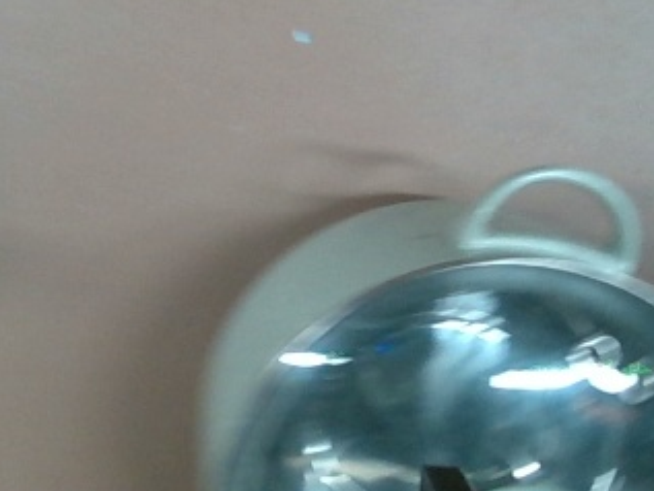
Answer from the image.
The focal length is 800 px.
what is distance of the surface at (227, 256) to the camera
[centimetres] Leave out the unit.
45

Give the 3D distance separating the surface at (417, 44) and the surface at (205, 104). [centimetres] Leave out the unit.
12

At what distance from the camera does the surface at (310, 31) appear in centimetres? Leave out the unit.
43

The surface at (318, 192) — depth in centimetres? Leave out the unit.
45

